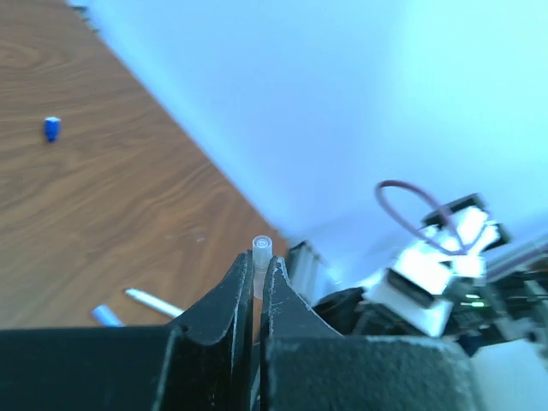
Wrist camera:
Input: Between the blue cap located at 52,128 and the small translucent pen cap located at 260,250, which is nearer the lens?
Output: The small translucent pen cap.
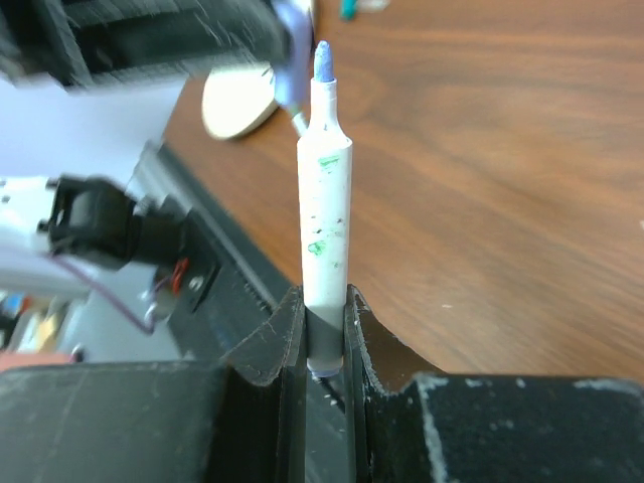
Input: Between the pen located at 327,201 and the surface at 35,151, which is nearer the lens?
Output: The pen located at 327,201.
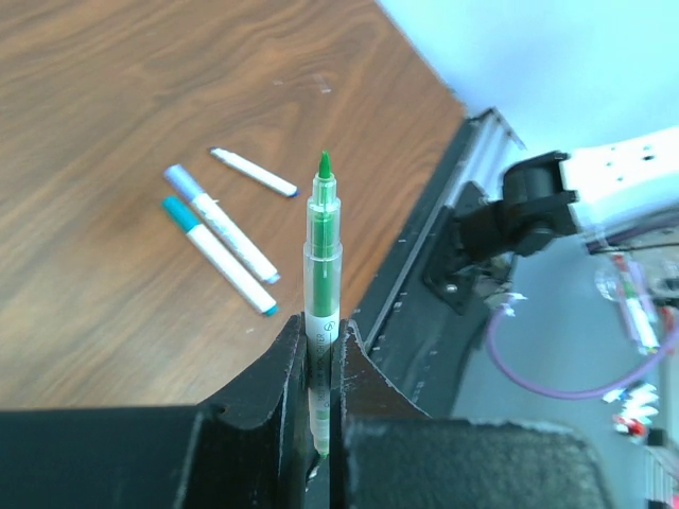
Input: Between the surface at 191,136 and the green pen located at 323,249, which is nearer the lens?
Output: The green pen located at 323,249.
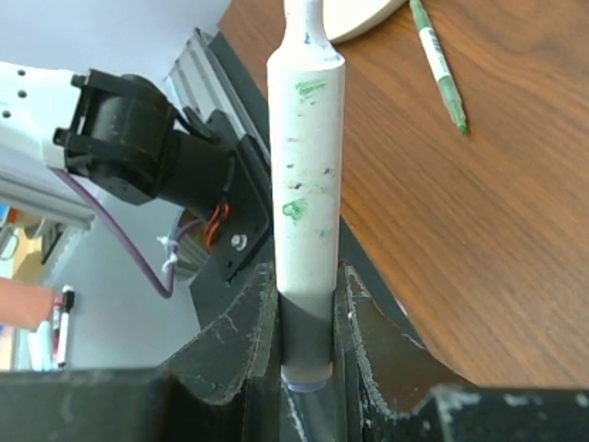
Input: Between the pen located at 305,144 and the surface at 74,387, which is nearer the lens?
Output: The surface at 74,387.
